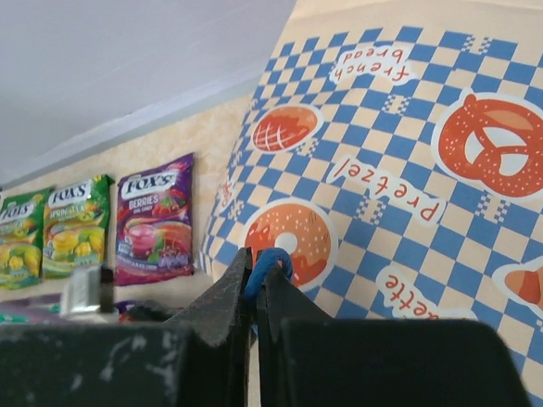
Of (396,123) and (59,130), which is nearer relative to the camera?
(396,123)

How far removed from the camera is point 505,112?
14.7 centimetres

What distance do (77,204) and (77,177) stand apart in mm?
80

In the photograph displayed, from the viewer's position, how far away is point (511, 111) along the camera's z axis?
14.6cm

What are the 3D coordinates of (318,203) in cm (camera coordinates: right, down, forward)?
(2.0, 0.0, 16.0)

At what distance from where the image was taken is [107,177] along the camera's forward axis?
54.5cm

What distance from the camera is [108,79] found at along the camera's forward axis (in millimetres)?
491

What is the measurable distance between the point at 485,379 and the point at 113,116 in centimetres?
62.3

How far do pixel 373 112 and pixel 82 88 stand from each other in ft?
1.546

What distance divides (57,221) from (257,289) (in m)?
0.551

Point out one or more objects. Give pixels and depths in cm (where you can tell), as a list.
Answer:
- thin blue cord handle (268, 260)
- purple pouch (155, 230): 45.9 cm

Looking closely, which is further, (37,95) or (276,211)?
(37,95)

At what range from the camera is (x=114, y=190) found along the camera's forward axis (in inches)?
21.65

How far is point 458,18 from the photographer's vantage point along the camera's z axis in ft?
0.564

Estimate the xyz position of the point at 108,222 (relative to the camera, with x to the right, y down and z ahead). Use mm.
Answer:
(-241, 28, 532)

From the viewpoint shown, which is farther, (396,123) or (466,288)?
(396,123)

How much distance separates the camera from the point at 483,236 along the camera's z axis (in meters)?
0.134

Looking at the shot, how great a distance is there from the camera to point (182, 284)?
461 millimetres
